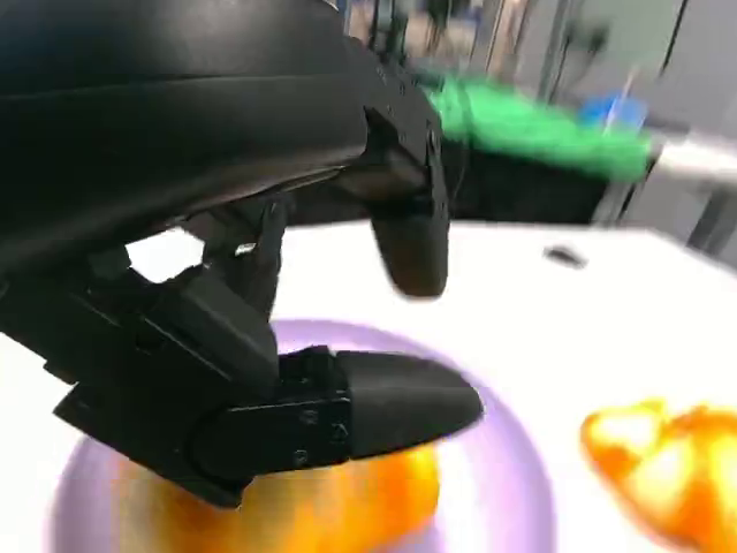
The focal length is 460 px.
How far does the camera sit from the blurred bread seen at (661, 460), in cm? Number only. 20.7
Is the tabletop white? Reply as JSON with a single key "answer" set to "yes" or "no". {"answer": "yes"}
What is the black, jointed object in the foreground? It is a robotic gripper.
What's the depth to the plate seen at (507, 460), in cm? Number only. 21.0
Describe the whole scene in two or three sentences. A black robotic gripper reaches over a white table, above a round purple dish with something orange and yellow in it. Another orange item lies on the table at the right. The background is blurry, with a bright green object and some grey surfaces.
